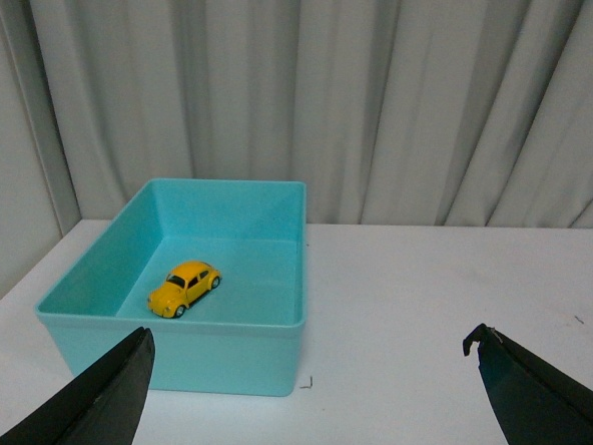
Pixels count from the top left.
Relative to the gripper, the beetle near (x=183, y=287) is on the left.
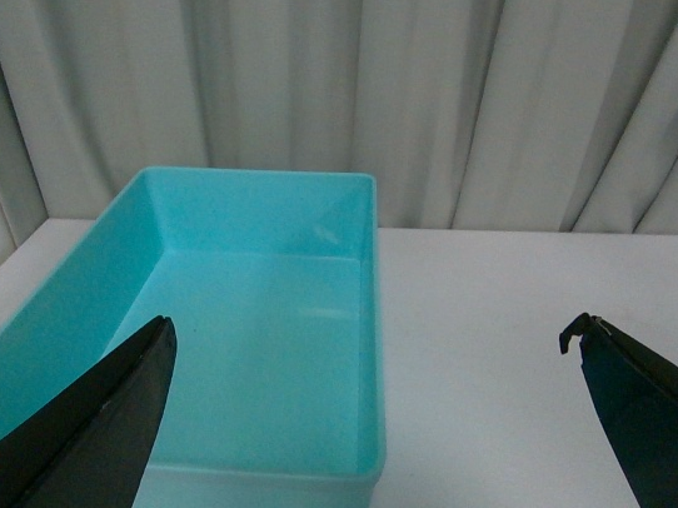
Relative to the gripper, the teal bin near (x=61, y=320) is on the left.
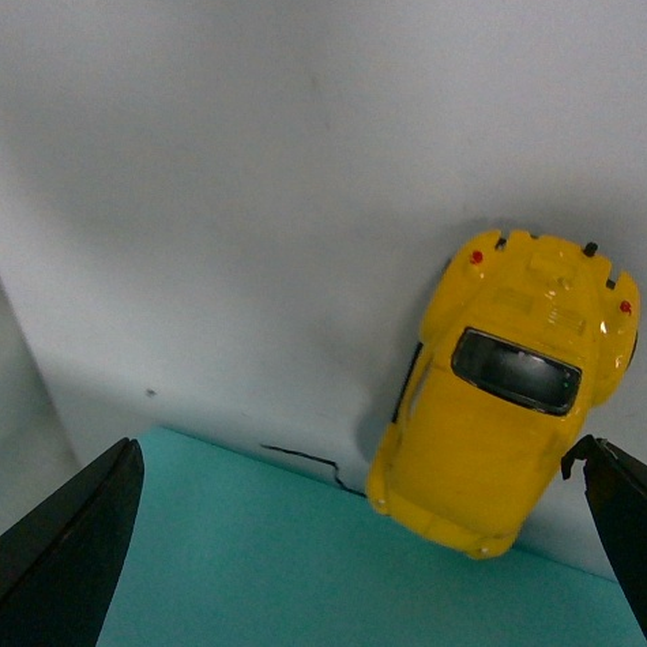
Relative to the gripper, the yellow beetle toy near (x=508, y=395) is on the right.
